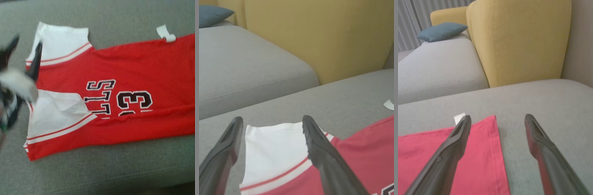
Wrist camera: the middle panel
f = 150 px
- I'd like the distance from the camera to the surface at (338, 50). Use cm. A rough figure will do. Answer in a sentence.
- The estimated depth of the surface at (338, 50) from the camera is 60 centimeters.
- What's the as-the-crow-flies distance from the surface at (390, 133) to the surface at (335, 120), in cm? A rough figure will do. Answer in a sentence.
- The actual distance between the surface at (390, 133) and the surface at (335, 120) is close to 9 centimeters.
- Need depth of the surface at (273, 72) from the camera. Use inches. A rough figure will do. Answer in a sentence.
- The z-distance from the camera to the surface at (273, 72) is 22 inches.
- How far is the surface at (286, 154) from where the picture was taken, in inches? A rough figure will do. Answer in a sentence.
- Seen from the camera, the surface at (286, 154) lies at a depth of 9 inches.
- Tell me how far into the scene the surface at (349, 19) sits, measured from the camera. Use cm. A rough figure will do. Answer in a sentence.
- Along the camera's viewing axis, the surface at (349, 19) is 54 centimeters out.
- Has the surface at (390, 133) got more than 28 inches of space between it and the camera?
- no
